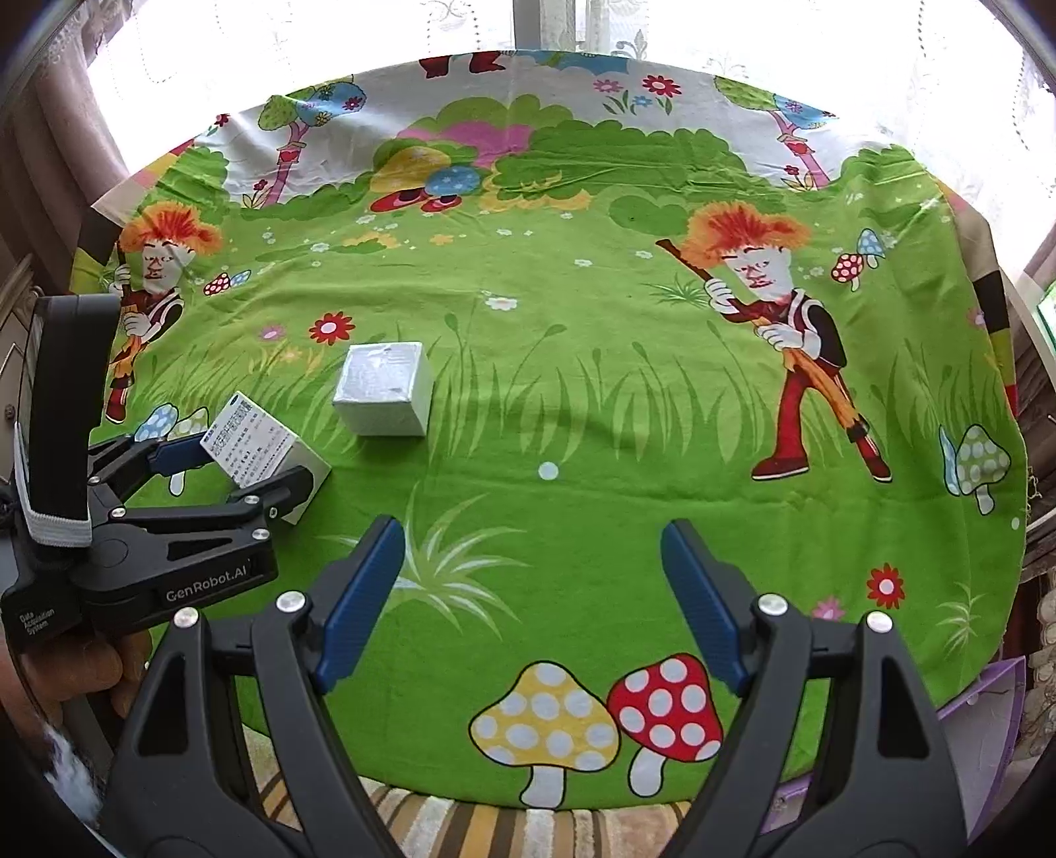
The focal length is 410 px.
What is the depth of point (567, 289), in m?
0.276
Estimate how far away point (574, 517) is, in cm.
19.1
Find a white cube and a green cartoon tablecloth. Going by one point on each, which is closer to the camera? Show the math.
White cube: at (387, 390), depth ≈ 19.2 cm
Green cartoon tablecloth: at (594, 410), depth ≈ 22.1 cm
Compare the depths: 19.2 < 22.1
Closer: white cube
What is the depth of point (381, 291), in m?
0.280
